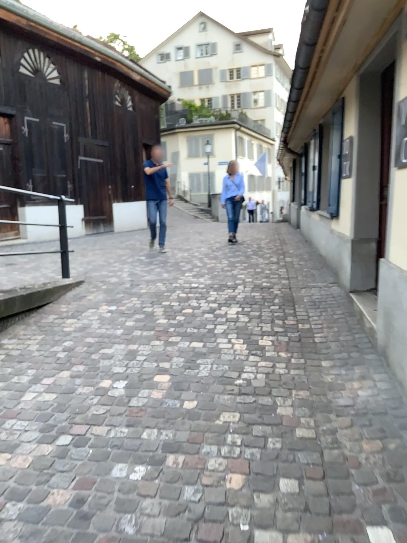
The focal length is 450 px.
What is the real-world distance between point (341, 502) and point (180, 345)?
1.83 m

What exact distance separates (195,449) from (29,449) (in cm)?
82

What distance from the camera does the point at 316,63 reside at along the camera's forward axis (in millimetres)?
3984

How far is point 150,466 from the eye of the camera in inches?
81.3

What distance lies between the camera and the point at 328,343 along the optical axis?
3326 millimetres

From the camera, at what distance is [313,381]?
2777 mm

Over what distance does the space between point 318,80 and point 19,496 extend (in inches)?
170

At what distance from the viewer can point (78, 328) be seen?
3.91 meters

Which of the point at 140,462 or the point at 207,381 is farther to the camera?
the point at 207,381

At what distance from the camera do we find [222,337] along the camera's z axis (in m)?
3.59

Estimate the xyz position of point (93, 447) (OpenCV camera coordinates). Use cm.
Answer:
(-53, 89, 222)

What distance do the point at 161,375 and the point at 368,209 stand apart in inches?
94.7

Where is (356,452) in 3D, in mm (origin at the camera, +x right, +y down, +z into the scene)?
(711, 862, 2102)

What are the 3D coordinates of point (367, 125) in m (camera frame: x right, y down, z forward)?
(1.45, -1.24, 4.01)

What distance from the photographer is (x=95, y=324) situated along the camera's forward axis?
400 centimetres

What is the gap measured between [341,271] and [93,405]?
9.72ft

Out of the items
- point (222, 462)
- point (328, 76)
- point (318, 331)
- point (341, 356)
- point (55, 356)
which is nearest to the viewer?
point (222, 462)

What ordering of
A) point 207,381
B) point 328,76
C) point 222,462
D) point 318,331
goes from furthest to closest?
point 328,76
point 318,331
point 207,381
point 222,462

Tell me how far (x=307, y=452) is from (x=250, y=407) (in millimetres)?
466

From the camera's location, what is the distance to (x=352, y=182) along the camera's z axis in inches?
164

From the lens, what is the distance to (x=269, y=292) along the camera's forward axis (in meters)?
4.83
